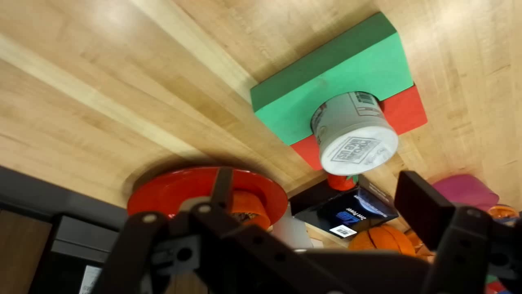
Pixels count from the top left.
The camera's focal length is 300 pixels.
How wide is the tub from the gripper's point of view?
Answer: 7.2 centimeters
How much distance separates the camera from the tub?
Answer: 30.4 centimeters
